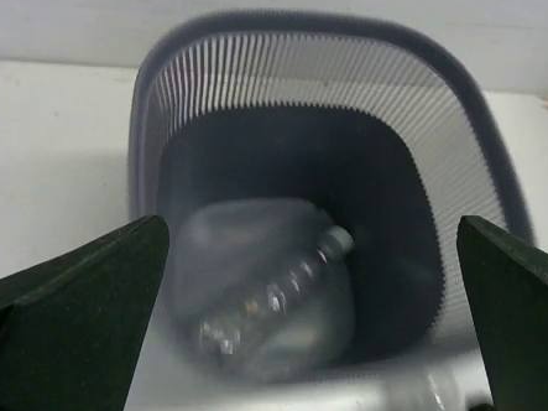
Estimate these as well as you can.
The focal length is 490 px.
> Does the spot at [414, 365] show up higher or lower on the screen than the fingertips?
In the photo, the spot at [414, 365] appears lower than the fingertips.
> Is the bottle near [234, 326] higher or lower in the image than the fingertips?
In the image, the bottle near [234, 326] appears lower than the fingertips.
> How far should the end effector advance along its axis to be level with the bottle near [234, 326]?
The bottle near [234, 326] is 4.8 inches ahead.
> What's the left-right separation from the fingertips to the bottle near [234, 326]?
Something like 3.8 inches left.
